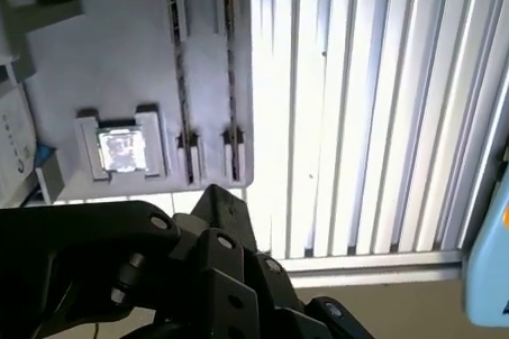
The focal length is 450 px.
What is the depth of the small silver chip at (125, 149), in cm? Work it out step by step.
Actual size: about 3.6 cm
Opposite edges: (100, 151), (145, 148)
Size in pixels = sqrt((145 - 100)^2 + (151 - 148)^2) = 45 px
Depth = focal length * actual size / size in pixels = 450 * 3.6 / 45 = 36.0 cm
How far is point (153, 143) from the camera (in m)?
0.347
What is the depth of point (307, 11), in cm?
31.1
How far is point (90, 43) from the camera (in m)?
0.317
